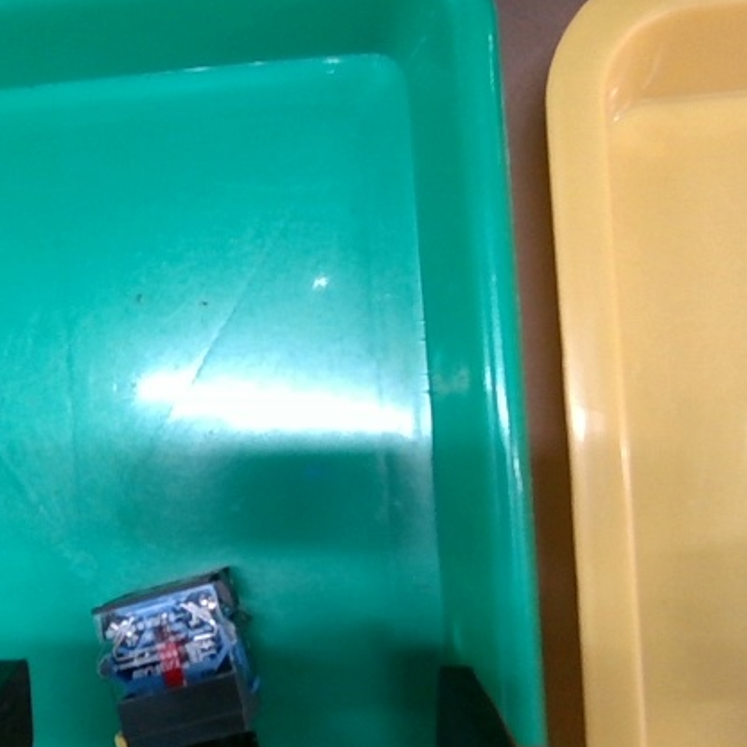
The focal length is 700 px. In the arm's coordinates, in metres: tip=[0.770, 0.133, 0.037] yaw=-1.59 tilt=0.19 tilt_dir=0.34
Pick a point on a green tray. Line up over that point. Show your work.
Green tray: at (108, 297)
Spot straight below the gripper: (247, 666)
Gap right in the picture ≈ -0.043 m
Gap up in the picture ≈ 0.102 m
Picture right, in the arm's axes = (cos(yaw), sin(yaw)) = (cos(-1.59), sin(-1.59)) = (-0.019, -1.000)
Picture up, in the arm's axes = (-sin(yaw), cos(yaw)) = (1.000, -0.019)
Move = gap right * picture right + gap up * picture up = -0.043 * (-0.019, -1.000) + 0.102 * (1.000, -0.019) = (0.103, 0.041) m
Target = tip + move = (0.770, 0.133) + (0.103, 0.041) = (0.873, 0.174) m
Length of the move = sqrt(0.103^2 + 0.041^2) = 0.111 m
Lined up already (within 0.02 m)? 0.111 >= 0.02, so no
